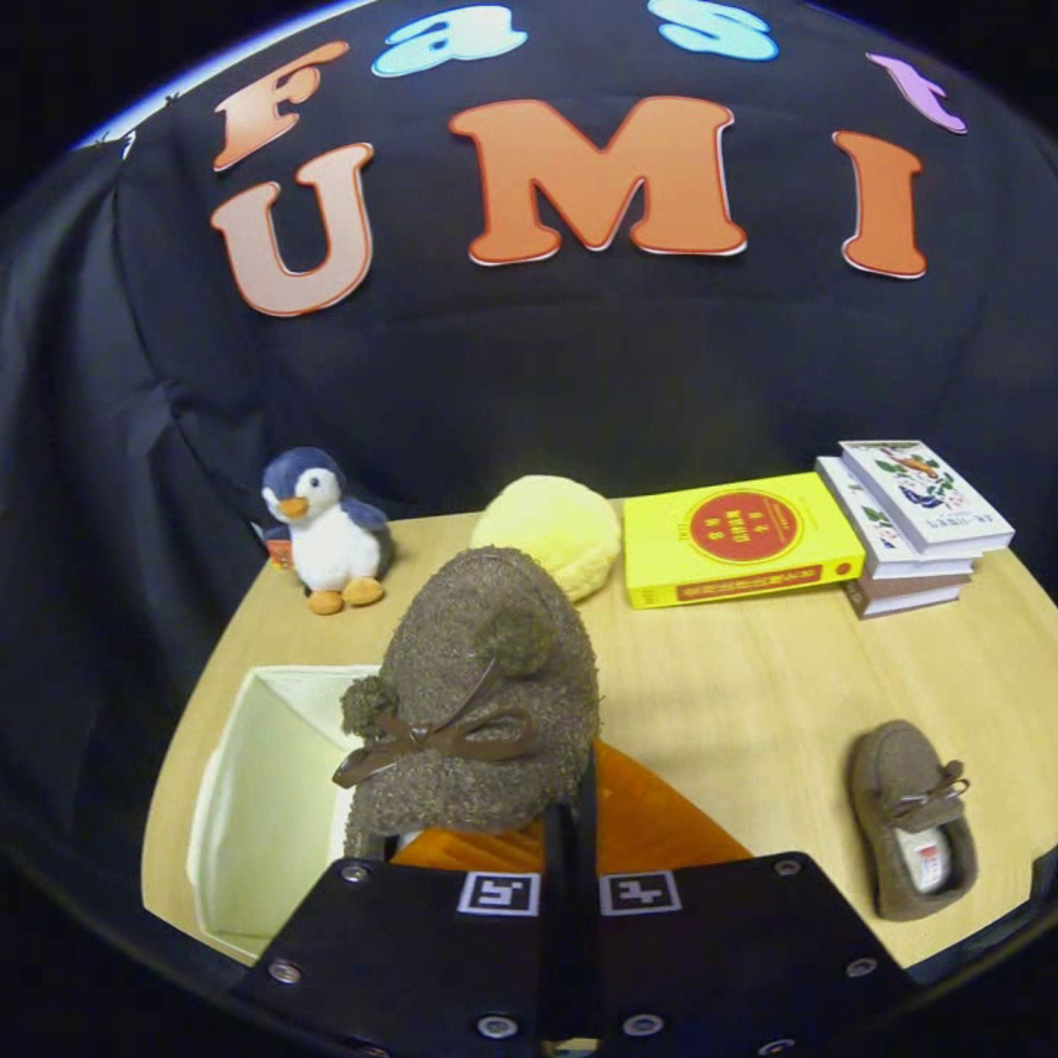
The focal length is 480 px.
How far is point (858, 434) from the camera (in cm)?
67.5
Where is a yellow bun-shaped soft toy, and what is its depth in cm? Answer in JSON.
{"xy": [550, 519], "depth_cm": 48.9}
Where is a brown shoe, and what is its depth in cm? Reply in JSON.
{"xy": [908, 788], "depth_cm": 24.4}
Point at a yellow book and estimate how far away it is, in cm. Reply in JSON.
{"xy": [753, 538], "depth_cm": 51.7}
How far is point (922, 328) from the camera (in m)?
0.53
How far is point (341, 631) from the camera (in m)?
0.53
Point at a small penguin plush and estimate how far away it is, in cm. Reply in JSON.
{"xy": [341, 531], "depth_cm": 53.1}
